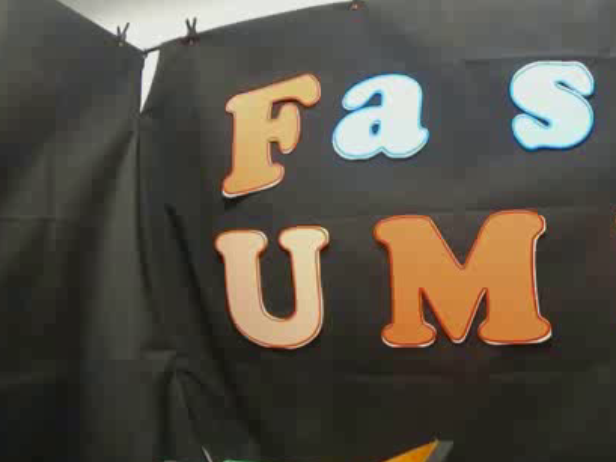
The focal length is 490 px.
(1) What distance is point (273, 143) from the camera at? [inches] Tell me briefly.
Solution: From the lens, point (273, 143) is about 50.4 inches away.
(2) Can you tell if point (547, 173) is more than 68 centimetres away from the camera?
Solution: Yep
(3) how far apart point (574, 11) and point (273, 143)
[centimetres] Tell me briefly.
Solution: The direct distance between point (574, 11) and point (273, 143) works out to 88.1 centimetres.
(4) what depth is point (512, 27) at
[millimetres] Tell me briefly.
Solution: Point (512, 27) is at a depth of 1066 millimetres.
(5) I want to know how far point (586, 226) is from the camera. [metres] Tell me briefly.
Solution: From the lens, point (586, 226) is about 0.898 metres away.
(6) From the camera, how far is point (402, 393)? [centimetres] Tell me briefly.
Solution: In camera coordinates, point (402, 393) has a depth of 105.4 centimetres.
